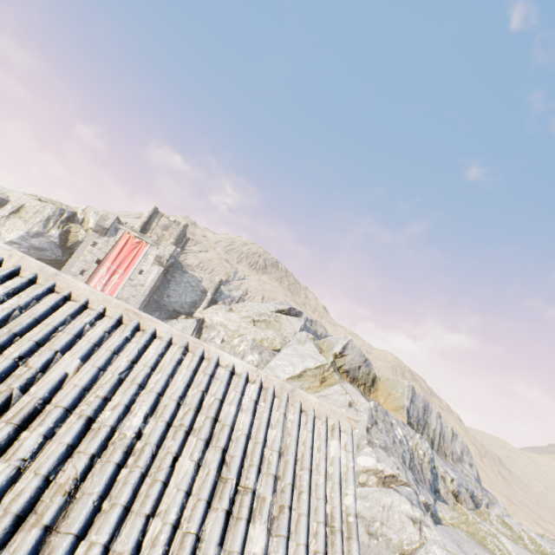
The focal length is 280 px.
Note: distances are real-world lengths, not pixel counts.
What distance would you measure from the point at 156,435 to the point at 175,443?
175 mm

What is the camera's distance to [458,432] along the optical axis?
5909 cm

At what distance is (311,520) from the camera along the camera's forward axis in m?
2.52

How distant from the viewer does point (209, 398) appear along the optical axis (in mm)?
2846

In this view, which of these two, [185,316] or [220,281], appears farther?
[220,281]

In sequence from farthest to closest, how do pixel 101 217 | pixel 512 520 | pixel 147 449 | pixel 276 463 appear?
pixel 101 217
pixel 512 520
pixel 276 463
pixel 147 449

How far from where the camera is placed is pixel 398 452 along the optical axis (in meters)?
14.7

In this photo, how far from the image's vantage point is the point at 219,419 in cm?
275

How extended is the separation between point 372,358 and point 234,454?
8023 cm

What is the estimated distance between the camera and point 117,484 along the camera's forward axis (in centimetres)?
206

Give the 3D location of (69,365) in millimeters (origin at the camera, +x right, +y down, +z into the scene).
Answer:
(-1817, 770, 2428)

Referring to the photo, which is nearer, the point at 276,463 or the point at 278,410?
the point at 276,463

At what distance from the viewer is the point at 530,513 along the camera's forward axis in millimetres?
41000

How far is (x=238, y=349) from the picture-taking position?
28562mm

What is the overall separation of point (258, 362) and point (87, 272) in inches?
864

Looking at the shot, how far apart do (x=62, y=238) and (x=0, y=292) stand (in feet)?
124

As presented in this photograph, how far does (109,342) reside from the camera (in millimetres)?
2785

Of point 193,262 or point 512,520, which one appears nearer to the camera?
point 512,520

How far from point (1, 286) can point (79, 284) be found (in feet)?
2.03

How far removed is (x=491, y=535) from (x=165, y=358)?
19876 millimetres

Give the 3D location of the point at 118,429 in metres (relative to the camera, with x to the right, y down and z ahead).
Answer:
(-1.32, 1.26, 2.30)

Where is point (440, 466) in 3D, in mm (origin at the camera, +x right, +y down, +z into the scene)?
(10980, 12728, 18641)

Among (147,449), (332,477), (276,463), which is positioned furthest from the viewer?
(332,477)
